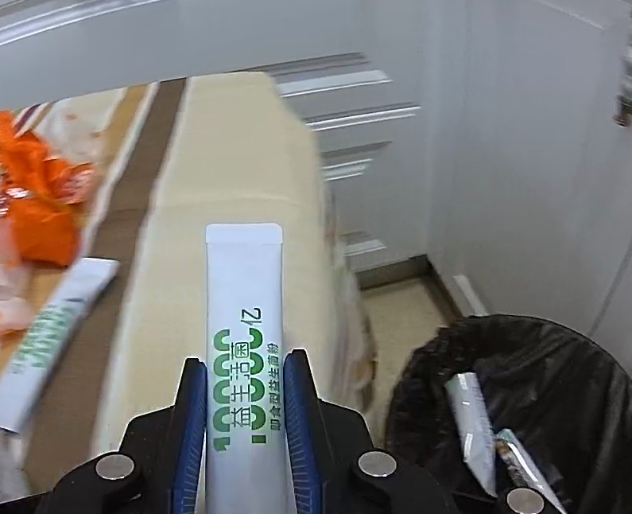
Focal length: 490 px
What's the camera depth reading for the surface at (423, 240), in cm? Looks like 91.5 centimetres.
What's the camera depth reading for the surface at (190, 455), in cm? Looks like 8.5 centimetres.
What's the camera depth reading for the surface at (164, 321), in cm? Looks like 19.9 centimetres.
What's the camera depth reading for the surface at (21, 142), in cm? Looks like 22.0 centimetres.
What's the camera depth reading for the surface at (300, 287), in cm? Looks like 21.9 centimetres.
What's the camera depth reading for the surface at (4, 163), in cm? Looks like 21.4 centimetres.
